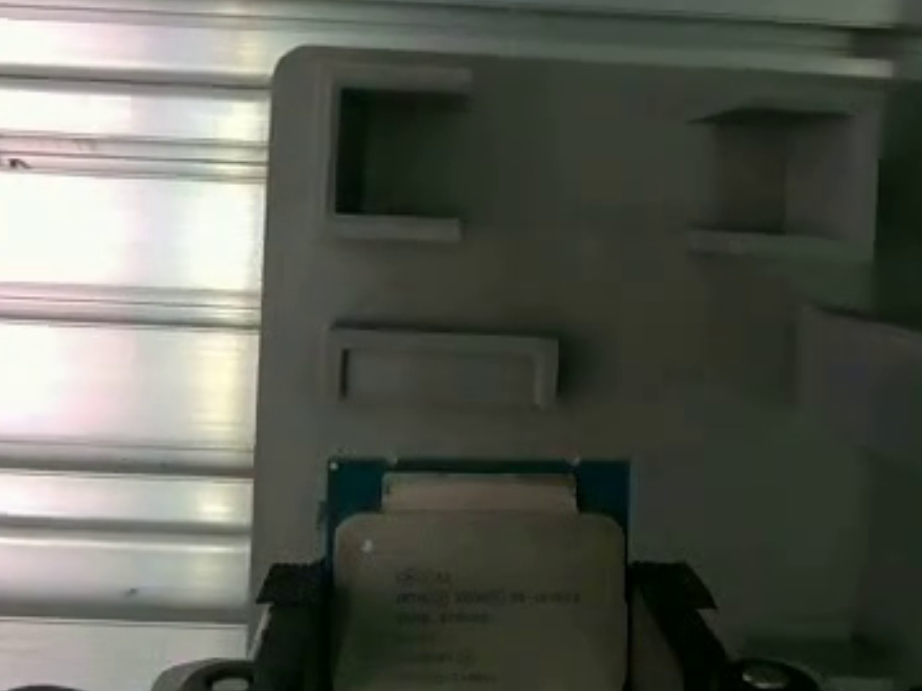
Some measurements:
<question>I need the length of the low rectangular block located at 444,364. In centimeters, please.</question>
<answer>It's 5.5 centimeters long.</answer>
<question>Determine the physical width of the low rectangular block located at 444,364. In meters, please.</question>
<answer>It's about 0.017 meters across.</answer>
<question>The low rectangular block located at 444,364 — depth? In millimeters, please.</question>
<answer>The low rectangular block located at 444,364 sits about 250 millimeters away.</answer>
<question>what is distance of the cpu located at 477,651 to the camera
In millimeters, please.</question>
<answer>140 millimeters from the camera.</answer>
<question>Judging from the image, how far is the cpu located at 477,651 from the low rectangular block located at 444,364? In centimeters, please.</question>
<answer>~11.2 centimeters</answer>
